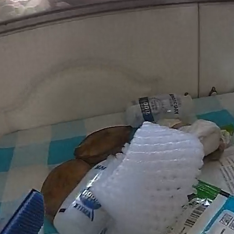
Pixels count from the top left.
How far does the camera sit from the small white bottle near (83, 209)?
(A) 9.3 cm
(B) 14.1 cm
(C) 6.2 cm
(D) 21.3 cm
(D)
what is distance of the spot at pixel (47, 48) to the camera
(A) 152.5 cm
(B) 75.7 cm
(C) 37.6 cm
(C)
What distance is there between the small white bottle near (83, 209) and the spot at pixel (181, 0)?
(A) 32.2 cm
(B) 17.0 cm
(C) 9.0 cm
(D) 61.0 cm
(A)
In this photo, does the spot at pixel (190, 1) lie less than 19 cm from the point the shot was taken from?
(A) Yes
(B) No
(B)
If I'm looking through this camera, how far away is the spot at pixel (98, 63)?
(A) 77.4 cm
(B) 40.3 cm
(B)
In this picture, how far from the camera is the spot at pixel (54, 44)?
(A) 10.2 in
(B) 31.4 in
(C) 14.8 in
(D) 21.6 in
(C)
